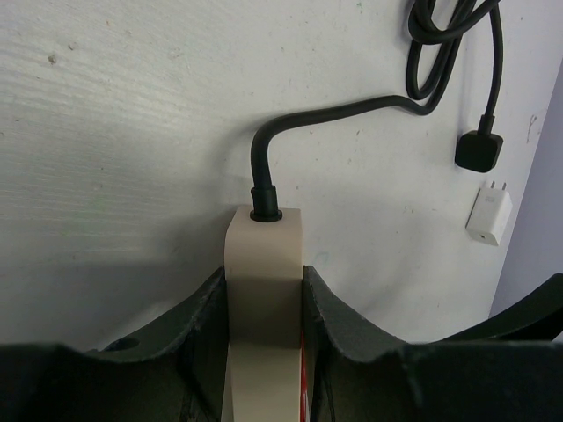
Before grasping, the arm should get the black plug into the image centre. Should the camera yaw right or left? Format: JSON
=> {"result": "right"}
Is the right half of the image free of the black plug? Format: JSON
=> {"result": "no"}
